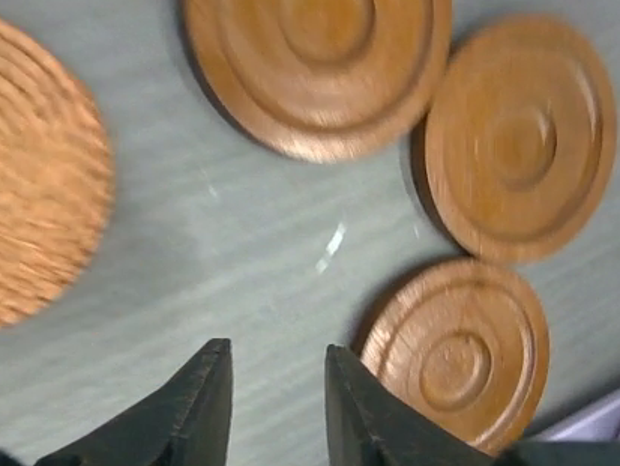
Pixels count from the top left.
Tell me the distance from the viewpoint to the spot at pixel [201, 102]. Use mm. Approximately 222 mm.
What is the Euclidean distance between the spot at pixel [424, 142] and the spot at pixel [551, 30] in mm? My estimate is 82 mm.
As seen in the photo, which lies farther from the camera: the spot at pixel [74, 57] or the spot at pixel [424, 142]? The spot at pixel [424, 142], it's more distant.
